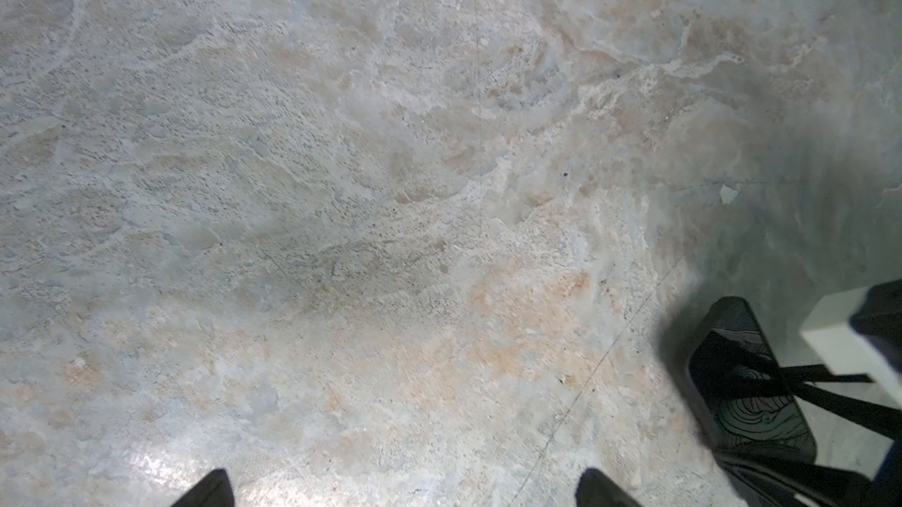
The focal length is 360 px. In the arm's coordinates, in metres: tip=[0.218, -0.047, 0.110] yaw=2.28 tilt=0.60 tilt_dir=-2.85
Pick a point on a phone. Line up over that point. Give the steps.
Phone: pixel (745, 395)
Going straight down, the gripper lands at: (346, 397)
Gap right in the picture ≈ 0.268 m
Gap up in the picture ≈ -0.012 m
Picture right, in the arm's axes = (cos(yaw), sin(yaw)) = (cos(2.28), sin(2.28)) = (-0.651, 0.759)
Picture up, in the arm's axes = (-sin(yaw), cos(yaw)) = (-0.759, -0.651)
Move = gap right * picture right + gap up * picture up = 0.268 * (-0.651, 0.759) + (-0.012) * (-0.759, -0.651) = (-0.165, 0.211) m
Goal = tip + move = (0.218, -0.047) + (-0.165, 0.211) = (0.053, 0.164) m
Length of the move = sqrt((-0.165)^2 + 0.211^2) = 0.268 m
Lined up before the move (within 0.02 m)? 0.268 >= 0.02, so no
